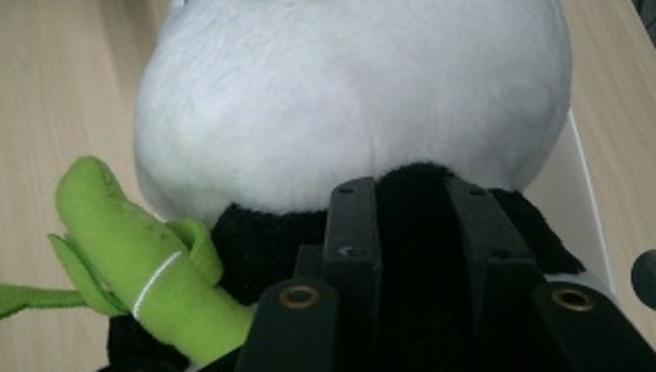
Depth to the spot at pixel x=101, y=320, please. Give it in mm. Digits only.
389
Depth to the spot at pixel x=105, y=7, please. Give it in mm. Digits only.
444
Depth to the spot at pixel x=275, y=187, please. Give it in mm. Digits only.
113
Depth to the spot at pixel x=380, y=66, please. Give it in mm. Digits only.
112
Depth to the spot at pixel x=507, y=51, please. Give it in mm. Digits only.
124
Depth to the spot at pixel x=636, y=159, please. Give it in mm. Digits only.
401
